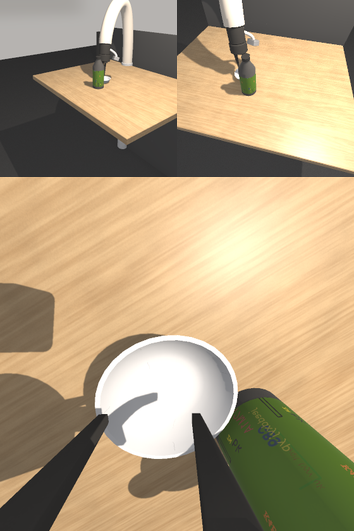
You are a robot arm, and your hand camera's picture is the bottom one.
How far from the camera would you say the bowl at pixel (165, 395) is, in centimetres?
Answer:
15.2 cm
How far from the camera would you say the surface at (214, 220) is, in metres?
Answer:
0.119 m
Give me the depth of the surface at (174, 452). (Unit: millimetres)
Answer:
145 mm
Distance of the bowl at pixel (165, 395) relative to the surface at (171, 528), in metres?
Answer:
0.175 m
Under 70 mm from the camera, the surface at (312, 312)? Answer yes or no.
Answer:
no
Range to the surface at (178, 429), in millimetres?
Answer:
155 mm
